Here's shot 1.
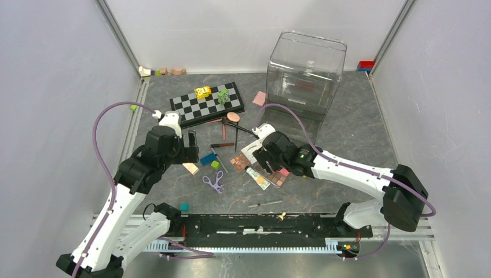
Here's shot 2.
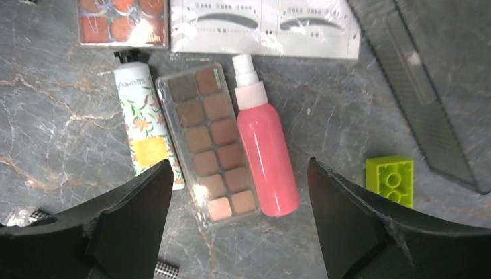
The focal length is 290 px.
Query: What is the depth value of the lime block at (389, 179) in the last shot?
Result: Approx. 0.248 m
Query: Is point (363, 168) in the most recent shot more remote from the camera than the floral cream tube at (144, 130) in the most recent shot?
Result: Yep
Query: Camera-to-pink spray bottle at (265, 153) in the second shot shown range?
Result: Approx. 0.219 m
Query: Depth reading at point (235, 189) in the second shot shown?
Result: Approx. 0.248 m
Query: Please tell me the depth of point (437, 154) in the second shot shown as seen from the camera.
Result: Approx. 0.236 m
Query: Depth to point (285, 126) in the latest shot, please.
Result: Approx. 0.245 m
